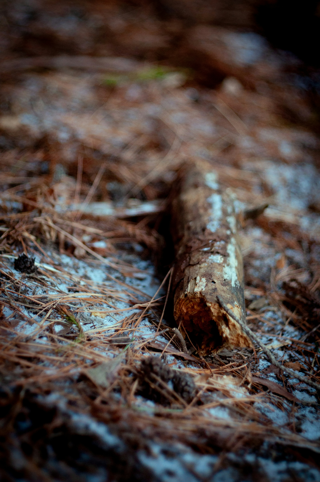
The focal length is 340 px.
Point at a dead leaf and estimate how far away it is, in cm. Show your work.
Pixel: (105, 371)
Edges: (92, 381), (124, 355)
Apparent size = √((124 − 92)² + (381 − 355)²) = 41 px
True size ≈ 3.9 cm
Depth = focal length × true size ÷ apparent size = 340 × 3.9 ÷ 41 = 32.3 cm
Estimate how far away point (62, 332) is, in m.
0.35
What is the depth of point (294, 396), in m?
0.36
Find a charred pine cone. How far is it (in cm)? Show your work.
Pixel: (167, 379)
Edges: (139, 371), (194, 395)
Apparent size = √((194 − 139)² + (395 − 371)²) = 60 px
True size ≈ 5.7 cm
Depth = focal length × true size ÷ apparent size = 340 × 5.7 ÷ 60 = 32.3 cm
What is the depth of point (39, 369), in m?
0.30
